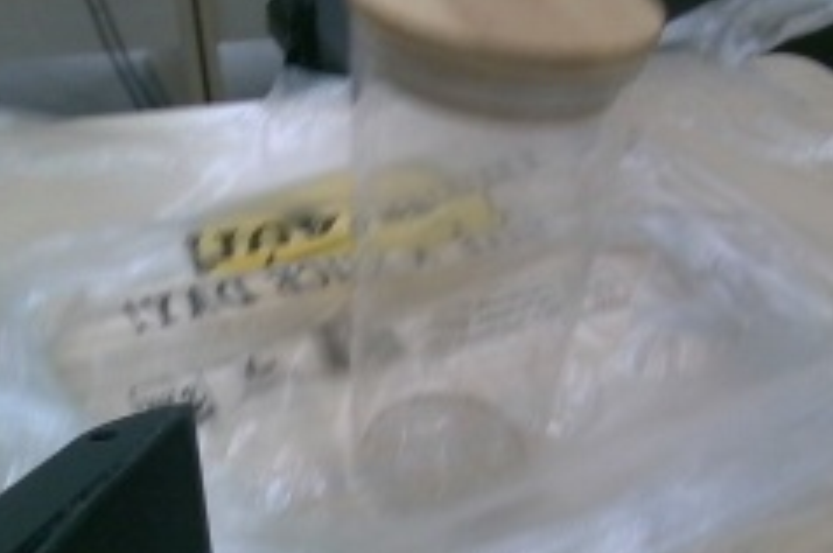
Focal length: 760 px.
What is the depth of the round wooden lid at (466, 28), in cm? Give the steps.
Physical size ≈ 6.2 cm
Edge pixels: (362, 28), (659, 28)
Size in pixels = 659 − 362 = 297 px
Distance from the camera = focal length × physical size ÷ size in pixels = 760 × 6.2 ÷ 297 = 15.9 cm
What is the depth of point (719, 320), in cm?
33.6
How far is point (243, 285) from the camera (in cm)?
30.6
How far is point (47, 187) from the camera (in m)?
0.364
